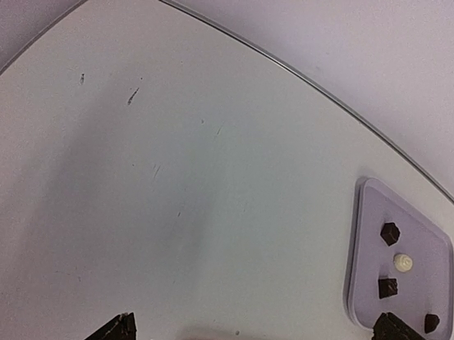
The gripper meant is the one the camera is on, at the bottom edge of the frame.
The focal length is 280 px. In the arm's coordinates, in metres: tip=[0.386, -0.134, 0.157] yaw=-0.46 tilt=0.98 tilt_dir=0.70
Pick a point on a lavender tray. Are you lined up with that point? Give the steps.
Lavender tray: at (425, 287)
Spot straight below the gripper: (163, 317)
Gap right in the picture ≈ 0.415 m
Gap up in the picture ≈ 0.026 m
Picture right, in the arm's axes = (cos(yaw), sin(yaw)) = (cos(-0.46), sin(-0.46)) = (0.896, -0.444)
Picture up, in the arm's axes = (-sin(yaw), cos(yaw)) = (0.444, 0.896)
Move = gap right × picture right + gap up × picture up = 0.415 × (0.896, -0.444) + 0.026 × (0.444, 0.896) = (0.383, -0.161) m
Goal = tip + move = (0.386, -0.134) + (0.383, -0.161) = (0.769, -0.295) m
Distance to move = √(0.383² + (-0.161)²) = 0.415 m
Lined up (within 0.02 m)? 0.415 ≥ 0.02, so no
